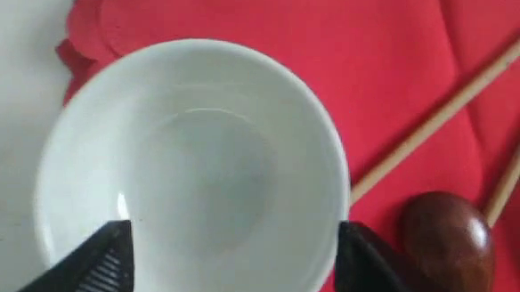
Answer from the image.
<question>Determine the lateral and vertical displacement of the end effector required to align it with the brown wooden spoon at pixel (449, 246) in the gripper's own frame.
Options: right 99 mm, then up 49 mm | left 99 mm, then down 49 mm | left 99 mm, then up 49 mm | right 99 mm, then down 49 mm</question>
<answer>right 99 mm, then down 49 mm</answer>
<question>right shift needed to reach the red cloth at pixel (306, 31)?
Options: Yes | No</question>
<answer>Yes</answer>
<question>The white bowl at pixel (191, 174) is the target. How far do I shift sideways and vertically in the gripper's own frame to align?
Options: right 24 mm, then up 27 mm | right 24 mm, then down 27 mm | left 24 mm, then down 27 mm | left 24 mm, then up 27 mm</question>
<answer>left 24 mm, then down 27 mm</answer>
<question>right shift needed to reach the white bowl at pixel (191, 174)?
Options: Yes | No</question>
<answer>No</answer>
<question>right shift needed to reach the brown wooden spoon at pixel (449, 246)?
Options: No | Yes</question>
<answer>Yes</answer>
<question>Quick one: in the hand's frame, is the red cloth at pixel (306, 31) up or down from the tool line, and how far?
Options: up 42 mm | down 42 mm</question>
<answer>up 42 mm</answer>
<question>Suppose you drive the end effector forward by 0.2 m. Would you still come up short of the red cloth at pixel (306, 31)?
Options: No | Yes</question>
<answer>No</answer>
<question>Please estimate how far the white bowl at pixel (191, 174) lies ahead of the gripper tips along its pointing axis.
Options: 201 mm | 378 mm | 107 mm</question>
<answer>107 mm</answer>
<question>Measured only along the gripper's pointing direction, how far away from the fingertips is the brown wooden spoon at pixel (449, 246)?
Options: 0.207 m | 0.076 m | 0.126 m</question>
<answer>0.076 m</answer>
